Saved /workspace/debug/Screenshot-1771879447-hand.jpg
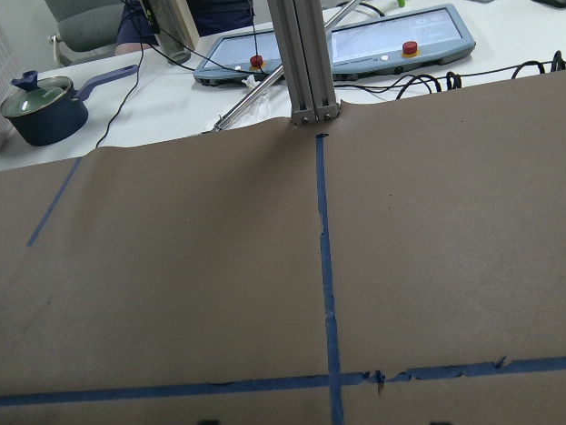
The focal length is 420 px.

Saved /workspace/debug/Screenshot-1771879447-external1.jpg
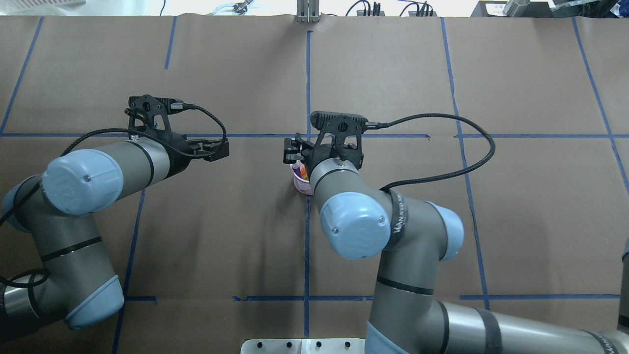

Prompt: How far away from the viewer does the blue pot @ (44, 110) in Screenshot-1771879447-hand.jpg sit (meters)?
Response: 0.920 m.

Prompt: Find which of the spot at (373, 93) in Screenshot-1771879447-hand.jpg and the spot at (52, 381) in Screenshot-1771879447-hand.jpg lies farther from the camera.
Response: The spot at (373, 93) in Screenshot-1771879447-hand.jpg.

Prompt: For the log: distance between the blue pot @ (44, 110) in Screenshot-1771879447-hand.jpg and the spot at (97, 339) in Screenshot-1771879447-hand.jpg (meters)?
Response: 0.690 m.

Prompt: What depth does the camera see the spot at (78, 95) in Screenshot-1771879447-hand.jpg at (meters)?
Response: 0.995 m.

